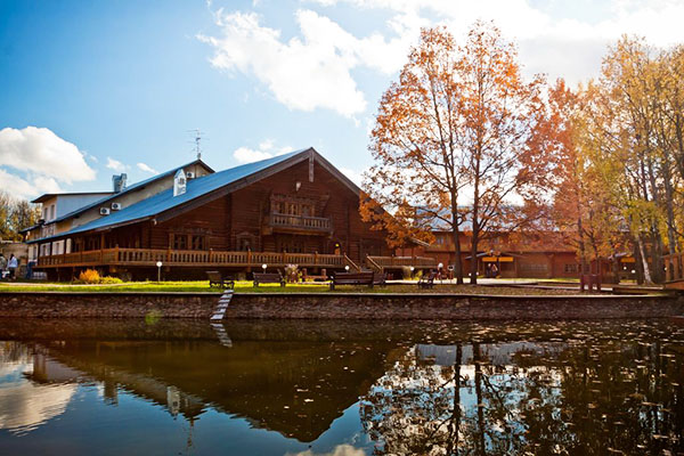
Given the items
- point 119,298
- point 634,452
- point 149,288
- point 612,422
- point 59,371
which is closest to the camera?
point 634,452

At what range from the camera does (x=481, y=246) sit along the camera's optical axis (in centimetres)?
2670

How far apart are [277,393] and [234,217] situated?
25723 millimetres

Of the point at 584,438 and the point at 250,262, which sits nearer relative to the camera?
the point at 584,438

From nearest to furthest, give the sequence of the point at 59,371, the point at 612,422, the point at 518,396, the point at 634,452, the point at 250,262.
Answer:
the point at 634,452 → the point at 612,422 → the point at 518,396 → the point at 59,371 → the point at 250,262

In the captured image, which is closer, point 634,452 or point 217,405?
point 634,452

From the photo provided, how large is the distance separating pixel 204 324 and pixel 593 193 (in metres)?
23.9

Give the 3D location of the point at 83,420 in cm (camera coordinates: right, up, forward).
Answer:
(-311, -231, 580)

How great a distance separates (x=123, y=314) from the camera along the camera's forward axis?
16.6 meters

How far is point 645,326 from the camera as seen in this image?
1475cm

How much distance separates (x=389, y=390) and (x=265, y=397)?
6.00ft

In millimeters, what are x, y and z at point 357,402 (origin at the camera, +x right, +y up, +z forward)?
(209, -2377, 6543)

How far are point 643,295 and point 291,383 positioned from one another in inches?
604

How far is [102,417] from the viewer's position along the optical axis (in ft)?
19.3

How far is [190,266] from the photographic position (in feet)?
91.4

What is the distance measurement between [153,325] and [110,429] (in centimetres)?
1014

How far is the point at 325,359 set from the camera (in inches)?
374

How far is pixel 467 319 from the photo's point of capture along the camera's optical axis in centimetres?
1666

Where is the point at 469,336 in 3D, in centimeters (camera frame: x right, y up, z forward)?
(334, -286, 1266)

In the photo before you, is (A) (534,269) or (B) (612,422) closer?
(B) (612,422)

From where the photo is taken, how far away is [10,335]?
13.0 metres

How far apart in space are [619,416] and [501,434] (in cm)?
168

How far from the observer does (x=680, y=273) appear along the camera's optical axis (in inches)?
683
